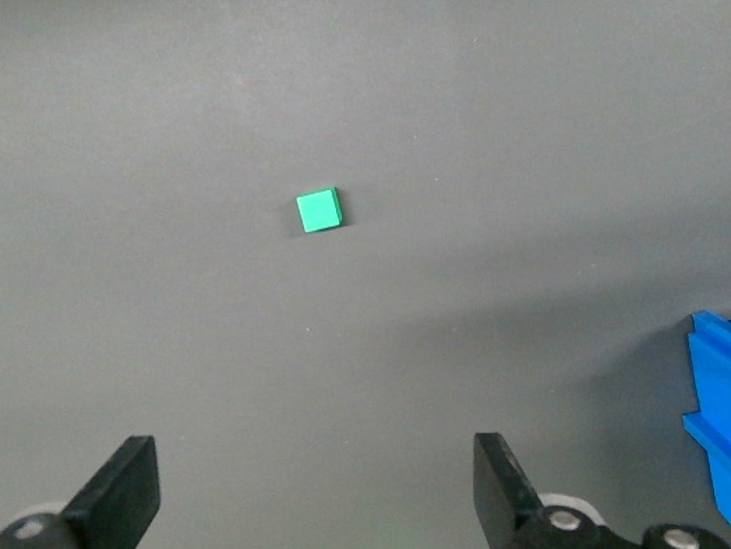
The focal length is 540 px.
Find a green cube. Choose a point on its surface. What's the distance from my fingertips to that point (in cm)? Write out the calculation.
Where the fingertips would meet: pixel (317, 470), depth ~ 16.4 cm
Green cube: pixel (318, 210), depth ~ 55.0 cm
Forward = object depth - fingertip depth = 55.0 - 16.4 = 38.6 cm
Right of the fingertips ~ -2.3 cm
Down from the fingertips ~ -11.9 cm
Straight-line distance = sqrt(forward**2 + right**2 + down**2) = sqrt(38.6**2 + (-2.3)**2 + (-11.9)**2) = 40.5 cm
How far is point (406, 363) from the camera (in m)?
0.60
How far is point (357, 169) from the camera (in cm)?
55.3
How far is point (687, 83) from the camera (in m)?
0.52
